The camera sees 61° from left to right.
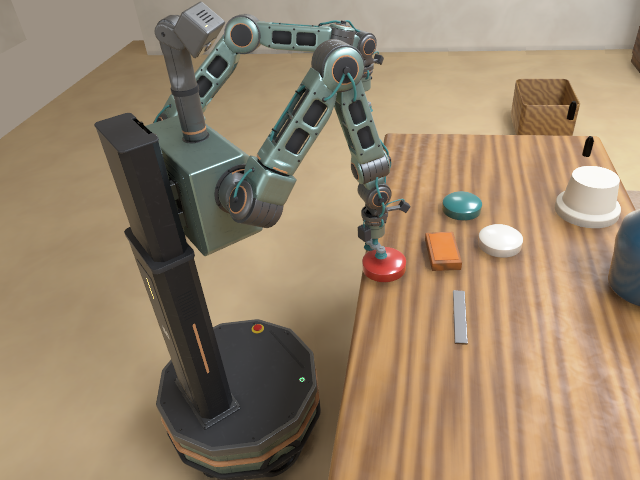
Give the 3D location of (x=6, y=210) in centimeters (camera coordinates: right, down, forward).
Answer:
(-195.9, -18.4, 337.1)

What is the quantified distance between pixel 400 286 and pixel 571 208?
1.953ft

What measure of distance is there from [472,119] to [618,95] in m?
1.172

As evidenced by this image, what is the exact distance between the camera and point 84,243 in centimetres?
303.2

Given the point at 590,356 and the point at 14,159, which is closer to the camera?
the point at 590,356

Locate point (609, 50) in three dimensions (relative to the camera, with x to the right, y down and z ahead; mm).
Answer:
(2584, -1691, 4815)

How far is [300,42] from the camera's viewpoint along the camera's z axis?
4.721 feet

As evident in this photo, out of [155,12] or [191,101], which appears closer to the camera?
[191,101]

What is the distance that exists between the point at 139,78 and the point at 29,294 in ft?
9.791

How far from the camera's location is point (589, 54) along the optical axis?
4.773 meters

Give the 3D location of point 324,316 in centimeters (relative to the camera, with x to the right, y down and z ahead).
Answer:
(2.0, 34.8, 245.1)

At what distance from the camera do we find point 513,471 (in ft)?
3.324

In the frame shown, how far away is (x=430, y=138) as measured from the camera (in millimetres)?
2084

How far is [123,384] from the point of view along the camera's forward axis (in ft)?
7.293

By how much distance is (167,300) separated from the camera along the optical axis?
1.424 meters

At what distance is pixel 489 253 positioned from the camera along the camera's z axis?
4.945 ft

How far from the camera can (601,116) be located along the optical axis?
3.817m

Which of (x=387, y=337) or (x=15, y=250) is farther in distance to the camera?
(x=15, y=250)

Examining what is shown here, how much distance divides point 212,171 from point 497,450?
0.843m

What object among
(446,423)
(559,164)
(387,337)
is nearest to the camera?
(446,423)

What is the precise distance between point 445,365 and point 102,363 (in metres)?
1.662

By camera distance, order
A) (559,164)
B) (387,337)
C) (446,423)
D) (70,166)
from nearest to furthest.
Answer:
(446,423) < (387,337) < (559,164) < (70,166)

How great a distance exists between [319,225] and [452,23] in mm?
2954
